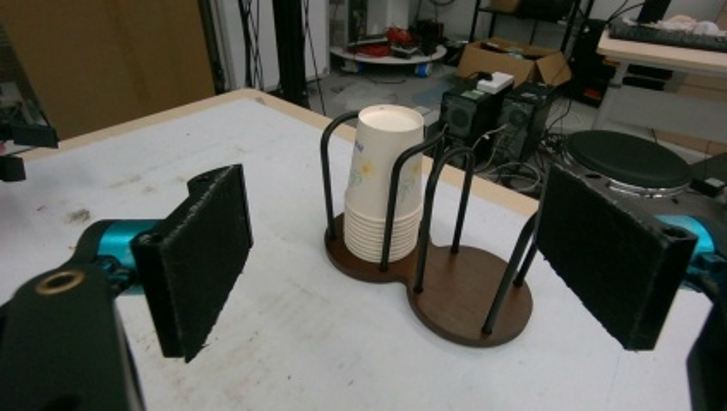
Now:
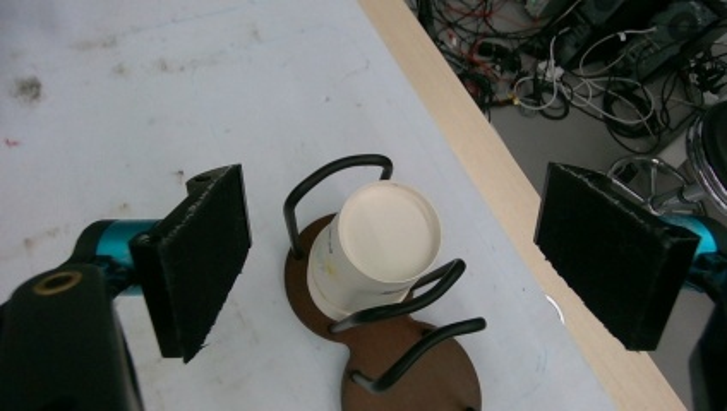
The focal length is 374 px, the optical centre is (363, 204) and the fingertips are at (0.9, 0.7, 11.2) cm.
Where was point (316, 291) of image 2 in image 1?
[357, 248]
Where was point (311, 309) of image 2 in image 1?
[360, 264]
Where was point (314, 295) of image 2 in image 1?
[357, 252]
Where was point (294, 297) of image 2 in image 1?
[343, 265]
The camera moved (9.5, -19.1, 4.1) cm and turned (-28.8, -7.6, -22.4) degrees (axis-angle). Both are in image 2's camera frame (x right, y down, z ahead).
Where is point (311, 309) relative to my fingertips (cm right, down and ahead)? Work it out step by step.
Match in image 1: (360, 264)
Lens distortion: small
Without the rotation = (360, 264) rotated by (28.8, 7.6, 22.4) degrees = (425, 79)
Shift in y = 79 - 309 = -230 px
Pixels from centre = 79 - 204 = -125 px
Depth = (focal length * move down - pixels from centre * move ahead) / shift = (374 * (-19.1) - (-125) * 4.1) / (-230) = (-7143.4 - (-512.5)) / (-230) = -6630.9 / (-230) = 28.8 cm
Right of the camera = (x - centre x) * depth / focal length = (311 - 363) * 28.8 / 374 = -4.0 cm
Down from the camera = (y - centre y) * depth / focal length = (309 - 204) * 28.8 / 374 = 8.1 cm
Offset = (right, down, depth) - fingertips = (-4.0, 8.1, 28.8) - (0.9, 0.7, 11.2) = (-4.9, 7.4, 17.6) cm
Between the fingers? no
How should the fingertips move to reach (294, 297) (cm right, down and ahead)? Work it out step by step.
Match in image 1: (343, 265)
Lens distortion: small
Without the rotation = (343, 265) rotated by (28.8, 7.6, 22.4) degrees = (408, 73)
Shift in y = 73 - 297 = -224 px
Pixels from centre = 73 - 204 = -131 px
Depth = (focal length * move down - pixels from centre * move ahead) / shift = (374 * (-19.1) - (-131) * 4.1) / (-224) = (-7143.4 - (-537.1)) / (-224) = -6606.3 / (-224) = 29.5 cm
Right of the camera = (x - centre x) * depth / focal length = (294 - 363) * 29.5 / 374 = -5.4 cm
Down from the camera = (y - centre y) * depth / focal length = (297 - 204) * 29.5 / 374 = 7.3 cm
Offset = (right, down, depth) - fingertips = (-5.4, 7.3, 29.5) - (0.9, 0.7, 11.2) = (-6.3, 6.6, 18.3) cm
Between the fingers? no
